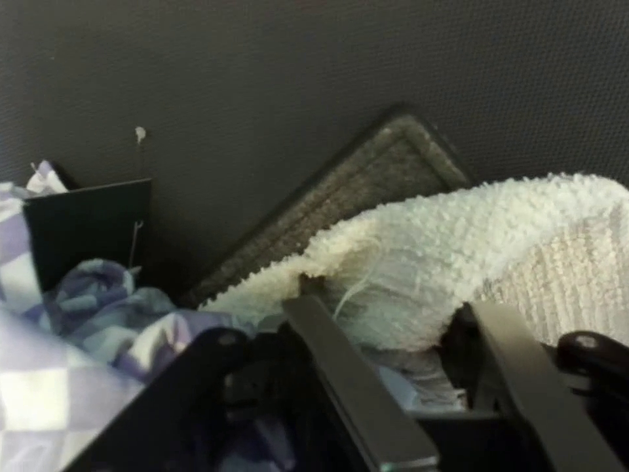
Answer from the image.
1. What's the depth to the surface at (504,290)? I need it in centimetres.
17.0 centimetres
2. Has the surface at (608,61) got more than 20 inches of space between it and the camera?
no
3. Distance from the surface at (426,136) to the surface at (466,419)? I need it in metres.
0.117 metres
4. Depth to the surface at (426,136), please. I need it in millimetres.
184 millimetres
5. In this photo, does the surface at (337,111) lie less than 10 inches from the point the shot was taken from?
yes
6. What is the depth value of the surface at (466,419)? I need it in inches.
3.7 inches
